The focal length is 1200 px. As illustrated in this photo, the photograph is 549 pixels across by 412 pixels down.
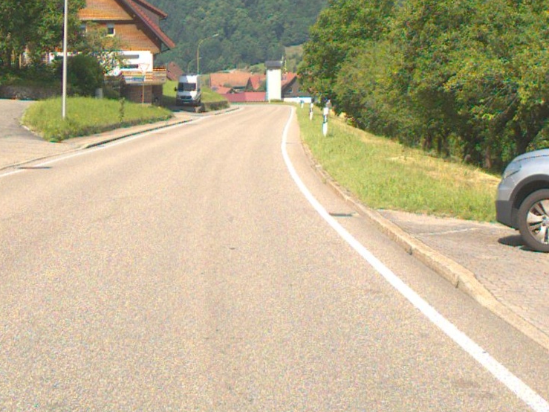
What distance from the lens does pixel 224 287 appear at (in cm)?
1015

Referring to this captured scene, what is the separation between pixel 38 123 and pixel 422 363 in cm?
3657

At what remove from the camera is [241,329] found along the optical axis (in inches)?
327

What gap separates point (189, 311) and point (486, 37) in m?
20.4

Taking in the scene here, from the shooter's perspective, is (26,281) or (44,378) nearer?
(44,378)

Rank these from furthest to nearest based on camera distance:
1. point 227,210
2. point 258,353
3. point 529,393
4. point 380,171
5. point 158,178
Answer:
point 158,178
point 380,171
point 227,210
point 258,353
point 529,393

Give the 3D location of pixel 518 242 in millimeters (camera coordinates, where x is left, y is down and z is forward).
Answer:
(-2639, 370, 13328)

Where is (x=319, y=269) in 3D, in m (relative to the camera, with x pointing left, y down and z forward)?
(-0.41, 0.56, 11.33)

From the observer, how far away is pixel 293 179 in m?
23.2

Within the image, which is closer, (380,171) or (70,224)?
(70,224)

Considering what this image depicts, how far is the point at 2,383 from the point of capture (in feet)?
21.3

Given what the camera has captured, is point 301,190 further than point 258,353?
Yes

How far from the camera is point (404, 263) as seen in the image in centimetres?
1200

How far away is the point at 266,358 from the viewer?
741cm

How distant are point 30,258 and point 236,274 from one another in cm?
211

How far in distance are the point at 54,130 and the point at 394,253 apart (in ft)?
99.0

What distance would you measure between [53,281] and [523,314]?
3908 millimetres

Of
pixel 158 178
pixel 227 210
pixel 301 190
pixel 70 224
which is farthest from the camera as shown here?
pixel 158 178

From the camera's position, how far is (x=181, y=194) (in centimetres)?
1944

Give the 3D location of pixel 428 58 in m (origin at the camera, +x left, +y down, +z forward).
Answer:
(-3.74, -3.43, 29.50)

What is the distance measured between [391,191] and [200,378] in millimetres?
11408

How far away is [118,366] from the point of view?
7.08m

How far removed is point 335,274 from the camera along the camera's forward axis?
1110cm
